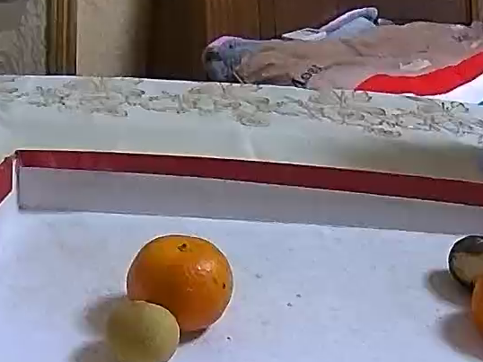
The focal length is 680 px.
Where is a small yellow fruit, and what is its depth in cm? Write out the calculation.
Location: (141, 331)
Edge pixels: (105, 329), (179, 342)
Span in the image = √((179 - 105)² + (342 - 329)²) = 75 px
True span ≈ 2.8 cm
Depth = focal length × true span / span in the image = 680 × 2.8 / 75 = 25.4 cm
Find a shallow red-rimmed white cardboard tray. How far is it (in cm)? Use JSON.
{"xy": [346, 302], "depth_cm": 30.5}
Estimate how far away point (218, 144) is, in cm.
49.6
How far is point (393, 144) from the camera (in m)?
0.539
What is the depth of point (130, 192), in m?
0.366
